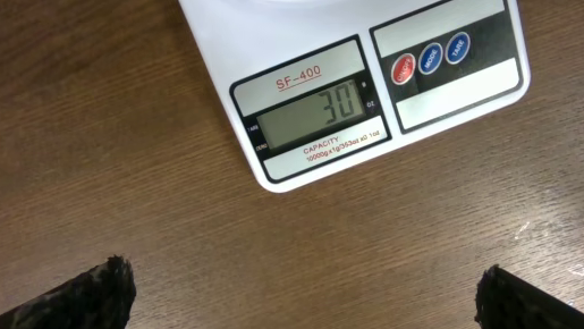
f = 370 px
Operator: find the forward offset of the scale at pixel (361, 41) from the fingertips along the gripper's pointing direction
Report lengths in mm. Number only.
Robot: 114
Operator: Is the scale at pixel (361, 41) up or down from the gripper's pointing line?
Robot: up
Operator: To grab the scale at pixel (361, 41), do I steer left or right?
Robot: right
